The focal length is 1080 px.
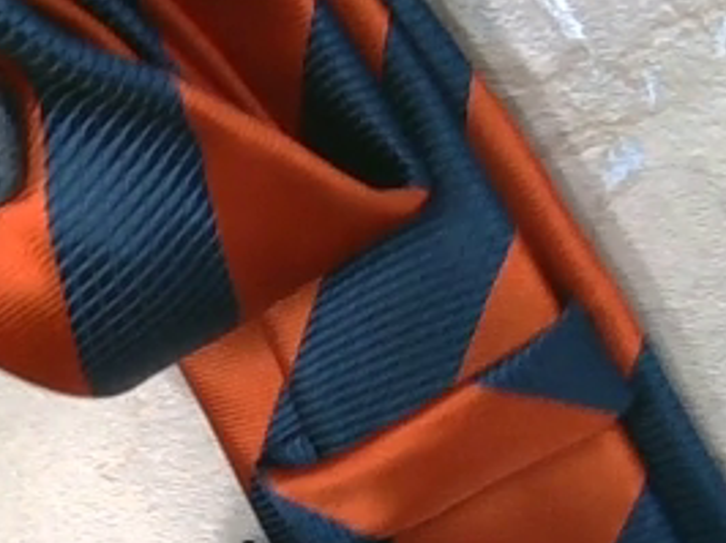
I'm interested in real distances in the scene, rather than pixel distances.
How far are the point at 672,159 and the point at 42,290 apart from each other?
0.227ft

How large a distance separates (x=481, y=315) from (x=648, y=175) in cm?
2.3

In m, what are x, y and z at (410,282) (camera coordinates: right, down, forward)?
(0.005, 0.001, 0.123)

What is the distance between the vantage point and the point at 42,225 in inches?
4.33

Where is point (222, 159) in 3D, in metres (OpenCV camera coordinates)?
(-0.014, -0.011, 0.107)

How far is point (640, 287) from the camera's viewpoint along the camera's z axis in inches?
4.97

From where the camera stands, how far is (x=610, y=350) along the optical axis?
4.88 inches

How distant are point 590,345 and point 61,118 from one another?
0.061 meters

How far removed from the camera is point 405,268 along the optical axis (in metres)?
0.123

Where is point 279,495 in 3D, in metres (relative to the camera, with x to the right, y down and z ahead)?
(-0.010, 0.028, 0.132)

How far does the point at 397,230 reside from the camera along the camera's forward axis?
121 mm

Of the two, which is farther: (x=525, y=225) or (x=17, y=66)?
(x=525, y=225)

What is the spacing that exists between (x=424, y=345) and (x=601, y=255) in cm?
2.3

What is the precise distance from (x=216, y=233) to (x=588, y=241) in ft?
0.142

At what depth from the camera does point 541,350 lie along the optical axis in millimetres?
120

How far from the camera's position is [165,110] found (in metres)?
0.105

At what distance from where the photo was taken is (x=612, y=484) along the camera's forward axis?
0.125 meters

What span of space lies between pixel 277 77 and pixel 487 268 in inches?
1.22

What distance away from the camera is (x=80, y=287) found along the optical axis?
112 millimetres
